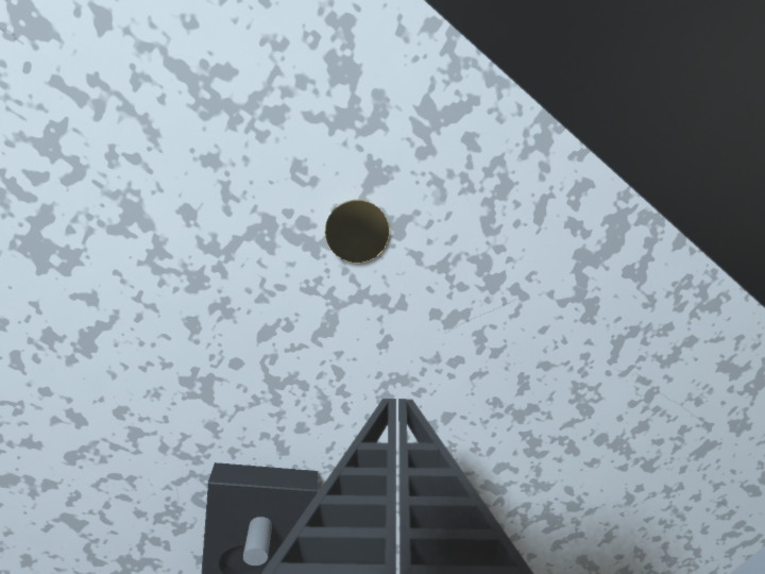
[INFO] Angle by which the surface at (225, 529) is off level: 0°
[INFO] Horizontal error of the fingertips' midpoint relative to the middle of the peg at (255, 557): 11cm
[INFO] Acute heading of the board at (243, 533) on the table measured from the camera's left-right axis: 79°
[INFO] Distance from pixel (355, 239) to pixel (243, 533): 14cm
